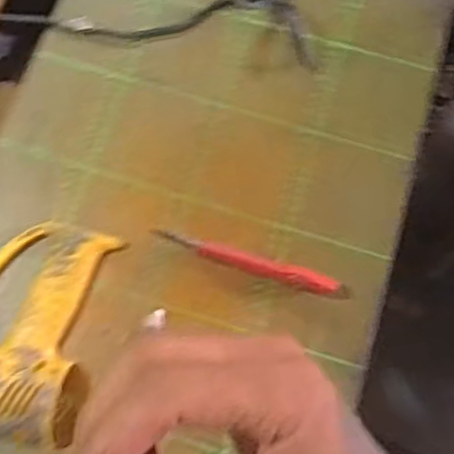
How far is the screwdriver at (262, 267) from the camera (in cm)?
61.3
